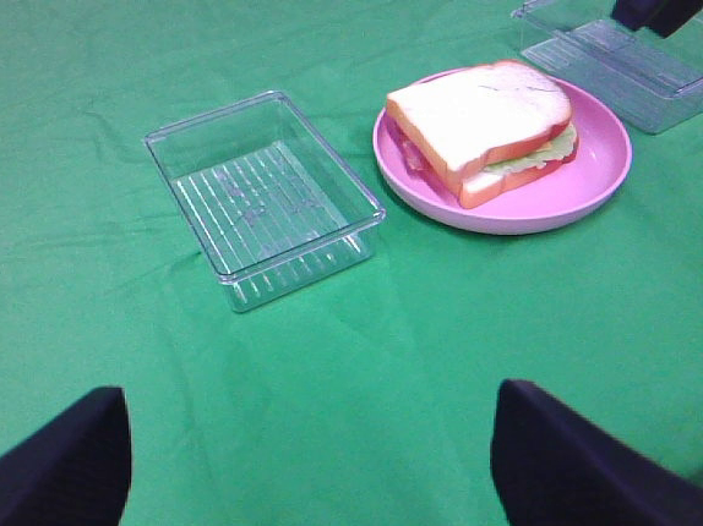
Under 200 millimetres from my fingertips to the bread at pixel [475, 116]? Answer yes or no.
no

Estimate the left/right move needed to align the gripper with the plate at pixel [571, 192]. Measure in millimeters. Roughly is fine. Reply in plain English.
222 millimetres right, roughly.

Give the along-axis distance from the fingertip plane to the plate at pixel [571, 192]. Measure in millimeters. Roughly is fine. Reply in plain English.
Around 385 millimetres forward.

